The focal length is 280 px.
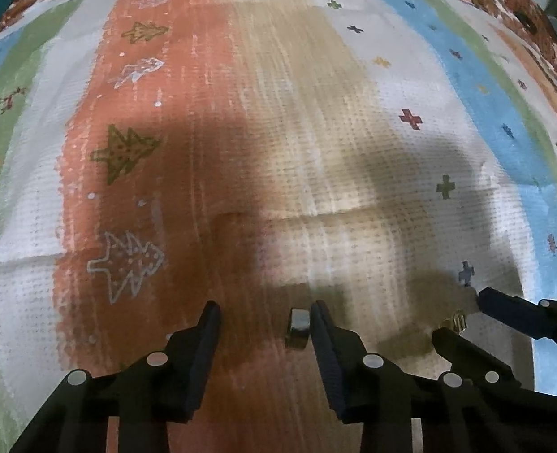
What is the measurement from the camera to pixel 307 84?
0.549 feet

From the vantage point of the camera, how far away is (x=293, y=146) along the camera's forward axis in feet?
0.49

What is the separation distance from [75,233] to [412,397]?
0.531ft

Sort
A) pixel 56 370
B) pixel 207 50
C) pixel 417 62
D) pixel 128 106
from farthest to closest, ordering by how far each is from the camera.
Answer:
pixel 417 62 → pixel 207 50 → pixel 128 106 → pixel 56 370

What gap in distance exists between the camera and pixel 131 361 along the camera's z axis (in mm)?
102

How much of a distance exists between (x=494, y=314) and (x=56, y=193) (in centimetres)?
26.7

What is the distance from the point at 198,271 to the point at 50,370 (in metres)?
0.10

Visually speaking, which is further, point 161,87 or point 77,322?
point 161,87

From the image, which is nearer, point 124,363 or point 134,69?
point 124,363

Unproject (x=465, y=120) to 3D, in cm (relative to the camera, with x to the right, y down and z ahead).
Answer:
(15.9, -9.1, 18.2)

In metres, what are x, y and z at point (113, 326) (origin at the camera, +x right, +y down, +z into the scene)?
(-0.077, 0.046, 0.105)

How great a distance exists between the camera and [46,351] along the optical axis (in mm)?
92

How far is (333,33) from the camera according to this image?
0.19 meters

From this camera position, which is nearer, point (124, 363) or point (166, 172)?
point (124, 363)

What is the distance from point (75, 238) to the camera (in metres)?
0.11

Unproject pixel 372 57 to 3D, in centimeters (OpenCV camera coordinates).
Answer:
(7.9, -14.0, 18.8)

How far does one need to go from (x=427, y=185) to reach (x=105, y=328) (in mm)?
195

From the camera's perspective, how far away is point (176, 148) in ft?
0.46

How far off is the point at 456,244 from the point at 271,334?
0.401 feet

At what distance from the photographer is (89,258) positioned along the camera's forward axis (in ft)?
0.37

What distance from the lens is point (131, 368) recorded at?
0.220 ft

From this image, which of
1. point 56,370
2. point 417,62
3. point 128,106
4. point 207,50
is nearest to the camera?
point 56,370
